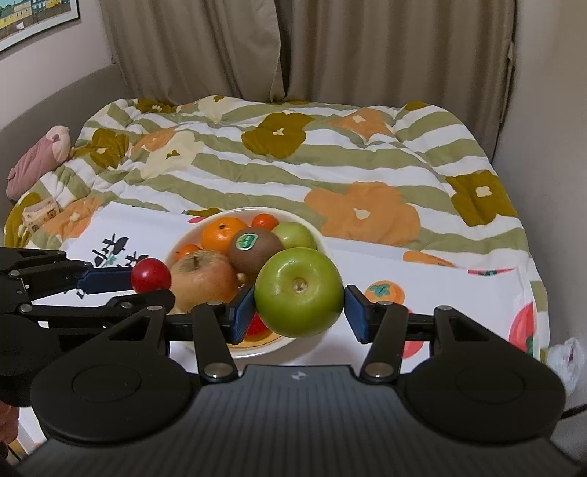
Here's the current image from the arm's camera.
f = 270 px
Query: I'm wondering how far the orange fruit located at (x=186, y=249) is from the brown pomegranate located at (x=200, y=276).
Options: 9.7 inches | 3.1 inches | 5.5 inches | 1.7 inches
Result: 3.1 inches
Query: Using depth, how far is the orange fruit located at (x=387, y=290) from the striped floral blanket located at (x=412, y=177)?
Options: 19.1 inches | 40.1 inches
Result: 19.1 inches
